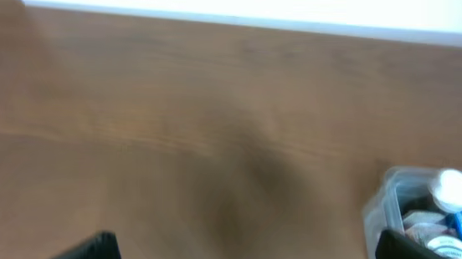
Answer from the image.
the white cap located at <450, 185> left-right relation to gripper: Right.
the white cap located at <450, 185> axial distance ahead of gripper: 6.2in.
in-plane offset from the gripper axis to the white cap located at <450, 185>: 8.4in to the right, 3.2in down.
